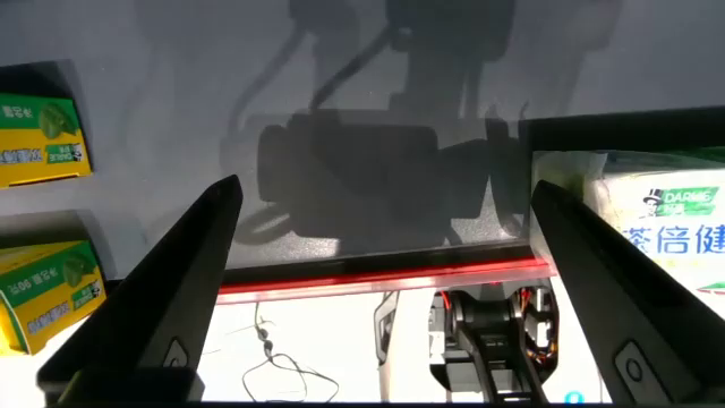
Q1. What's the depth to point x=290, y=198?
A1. The camera is 0.166 meters from point x=290, y=198.

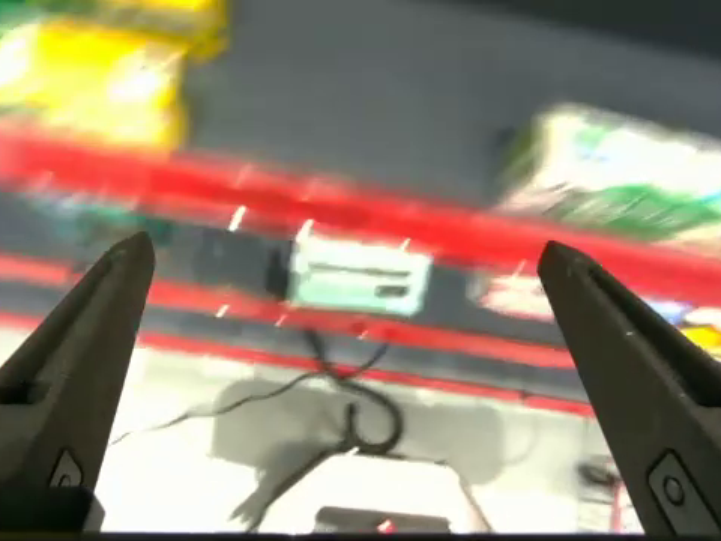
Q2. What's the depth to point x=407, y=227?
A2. The camera is 0.305 meters from point x=407, y=227.

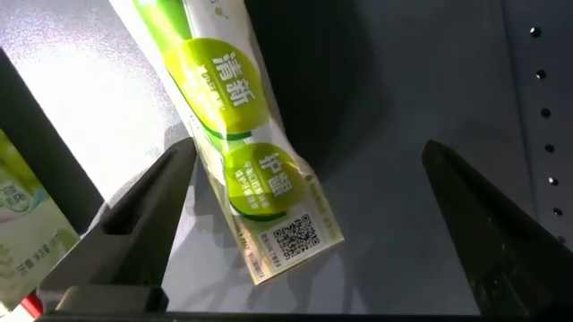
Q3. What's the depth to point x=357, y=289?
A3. The camera is 0.194 meters from point x=357, y=289.

